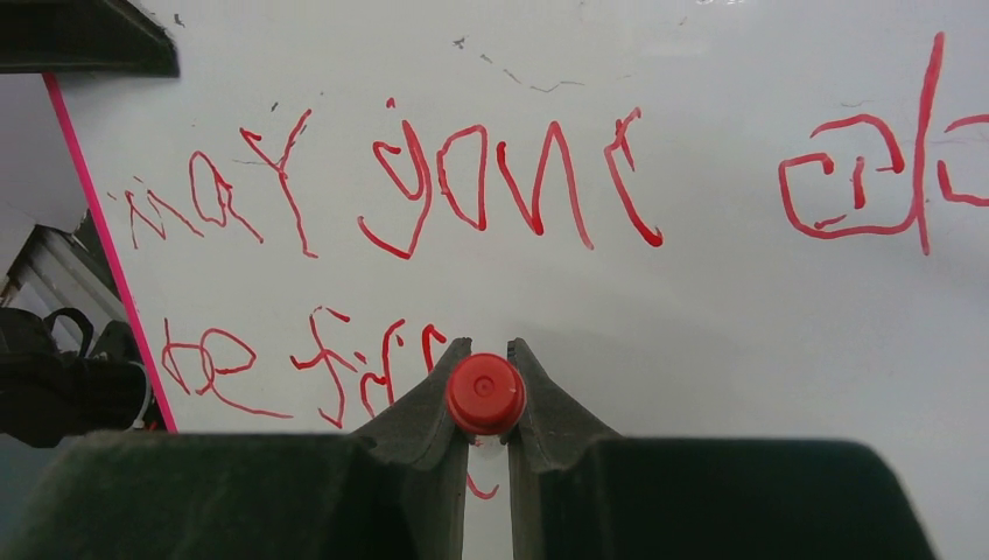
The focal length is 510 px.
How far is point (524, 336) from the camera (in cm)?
18.7
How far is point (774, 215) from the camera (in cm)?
14.8
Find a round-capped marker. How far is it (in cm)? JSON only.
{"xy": [485, 393], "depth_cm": 9.7}
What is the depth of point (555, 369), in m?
0.187
